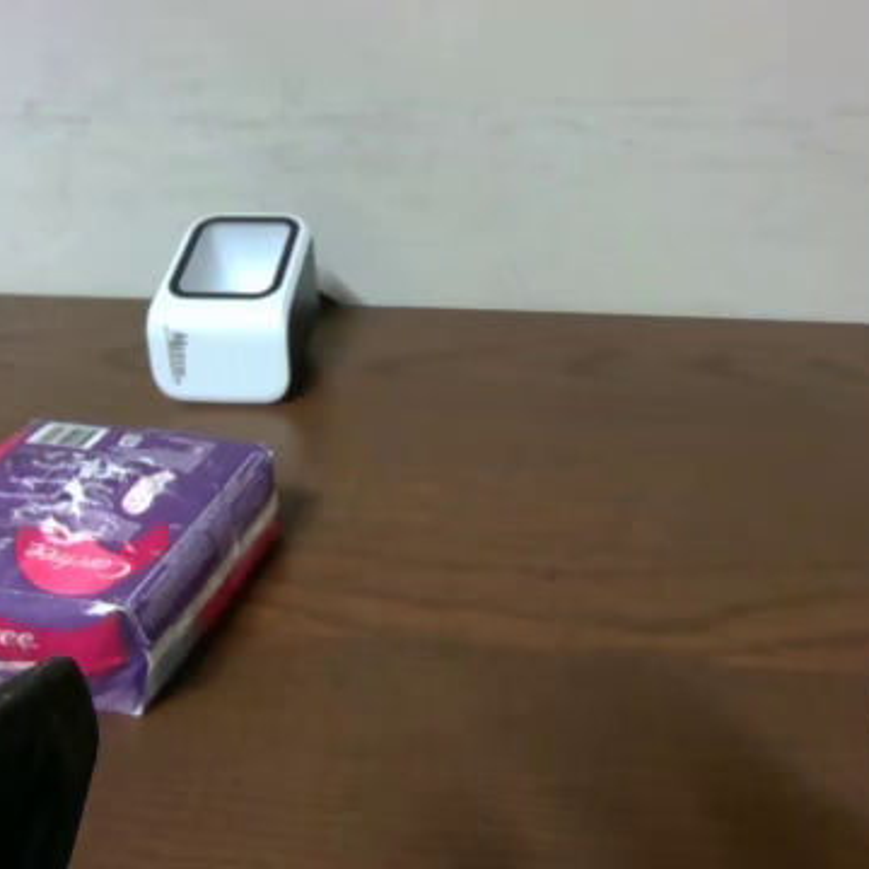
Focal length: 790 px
Right or left: which way to slide the gripper toward the purple pack @ column 78, row 556?
A. right B. left
B
How far are the pincers' tips from the barcode @ column 61, row 433?
A. 318 millimeters B. 213 millimeters C. 143 millimeters
A
Advance the TCP 220 millimeters along its approach direction: would it remain short of the purple pack @ column 78, row 556?
A. Yes B. No
B
